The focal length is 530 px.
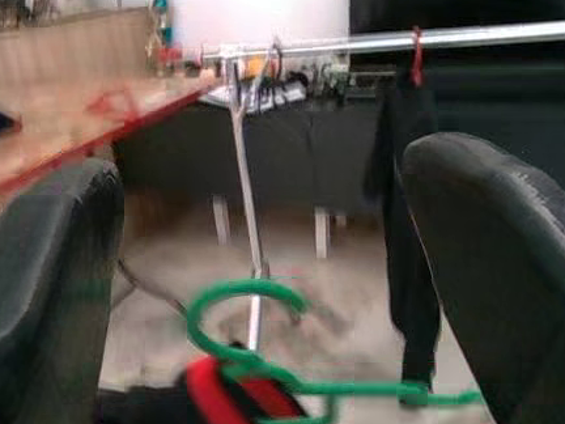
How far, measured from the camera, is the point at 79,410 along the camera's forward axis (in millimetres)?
70

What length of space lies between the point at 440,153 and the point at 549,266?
0.035 metres

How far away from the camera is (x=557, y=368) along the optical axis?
67mm

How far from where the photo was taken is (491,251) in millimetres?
77

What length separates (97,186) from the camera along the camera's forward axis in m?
0.083

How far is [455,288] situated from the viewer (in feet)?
0.291

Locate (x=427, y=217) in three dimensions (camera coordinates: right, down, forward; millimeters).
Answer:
(26, 1, 98)

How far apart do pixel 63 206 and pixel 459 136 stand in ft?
0.234

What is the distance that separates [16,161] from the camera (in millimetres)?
809

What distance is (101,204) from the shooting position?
0.083m

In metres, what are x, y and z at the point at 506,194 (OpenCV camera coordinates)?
(0.031, -0.002, 0.076)

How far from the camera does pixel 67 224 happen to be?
68 mm

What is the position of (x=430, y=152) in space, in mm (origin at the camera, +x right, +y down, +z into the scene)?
(27, -11, 99)

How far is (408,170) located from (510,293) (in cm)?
4.0

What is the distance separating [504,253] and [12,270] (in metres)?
0.063

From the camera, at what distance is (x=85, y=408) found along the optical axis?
0.072m
